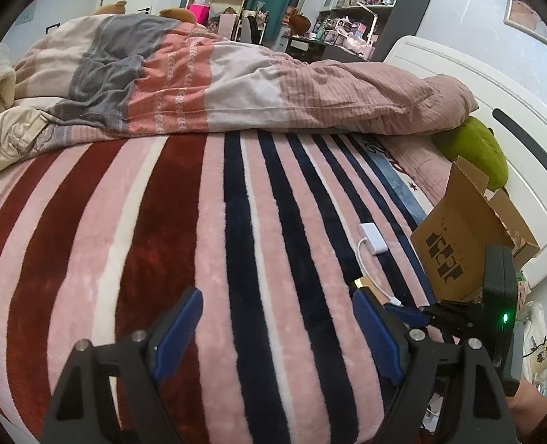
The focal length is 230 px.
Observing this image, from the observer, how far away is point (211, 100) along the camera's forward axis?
0.36 m

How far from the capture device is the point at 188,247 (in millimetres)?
221

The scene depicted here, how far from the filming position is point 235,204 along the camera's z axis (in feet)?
0.94

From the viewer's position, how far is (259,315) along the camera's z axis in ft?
0.64

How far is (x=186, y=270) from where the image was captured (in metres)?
0.20

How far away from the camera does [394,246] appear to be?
320 millimetres

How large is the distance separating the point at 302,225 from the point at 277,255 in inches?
2.58

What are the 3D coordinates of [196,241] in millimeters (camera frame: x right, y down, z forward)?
(-82, 21, 230)

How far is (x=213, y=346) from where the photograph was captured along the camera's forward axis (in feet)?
0.53

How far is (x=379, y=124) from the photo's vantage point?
0.53 metres

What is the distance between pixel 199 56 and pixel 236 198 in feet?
1.04

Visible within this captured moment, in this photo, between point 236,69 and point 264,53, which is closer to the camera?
point 236,69

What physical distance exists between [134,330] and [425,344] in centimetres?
20.0

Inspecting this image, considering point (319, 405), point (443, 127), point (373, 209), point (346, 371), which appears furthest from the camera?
point (443, 127)

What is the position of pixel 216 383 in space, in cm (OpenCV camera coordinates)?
(-4.6, 12.7, 14.0)

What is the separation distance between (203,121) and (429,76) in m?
1.20

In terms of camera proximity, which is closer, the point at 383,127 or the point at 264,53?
the point at 264,53

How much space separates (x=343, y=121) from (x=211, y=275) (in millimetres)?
440

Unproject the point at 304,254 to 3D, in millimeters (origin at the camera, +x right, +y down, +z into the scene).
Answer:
(36, 38, 262)

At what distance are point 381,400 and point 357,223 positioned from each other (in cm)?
25.4

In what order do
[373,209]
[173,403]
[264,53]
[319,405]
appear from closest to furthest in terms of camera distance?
1. [173,403]
2. [319,405]
3. [373,209]
4. [264,53]

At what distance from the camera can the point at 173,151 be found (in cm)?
33.3

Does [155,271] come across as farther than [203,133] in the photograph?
No
